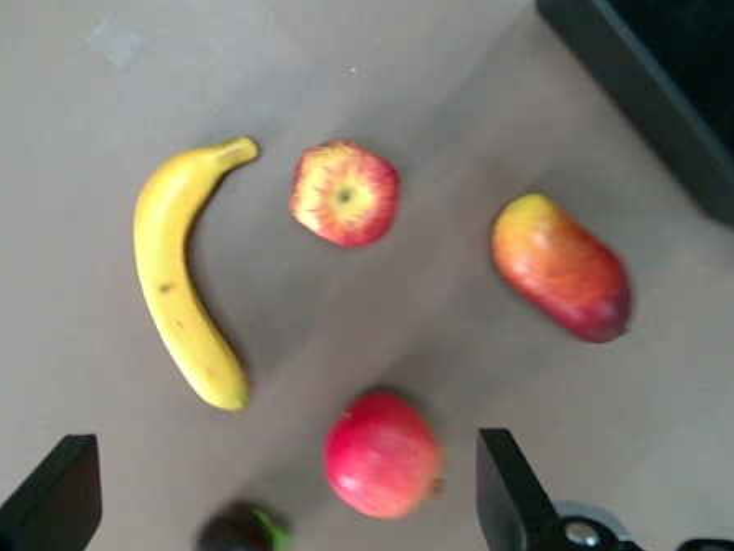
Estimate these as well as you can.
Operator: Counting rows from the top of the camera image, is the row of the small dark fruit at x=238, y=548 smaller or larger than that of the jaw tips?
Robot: larger
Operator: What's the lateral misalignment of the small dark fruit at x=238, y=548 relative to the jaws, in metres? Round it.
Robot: 0.06 to the left
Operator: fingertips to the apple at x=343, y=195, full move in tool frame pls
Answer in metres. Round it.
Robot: 0.02 to the right, 0.05 up and 0.23 forward
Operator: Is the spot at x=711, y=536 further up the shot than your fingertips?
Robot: no
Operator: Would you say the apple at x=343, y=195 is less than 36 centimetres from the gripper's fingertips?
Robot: yes
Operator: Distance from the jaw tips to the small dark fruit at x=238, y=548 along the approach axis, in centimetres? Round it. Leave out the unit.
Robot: 26
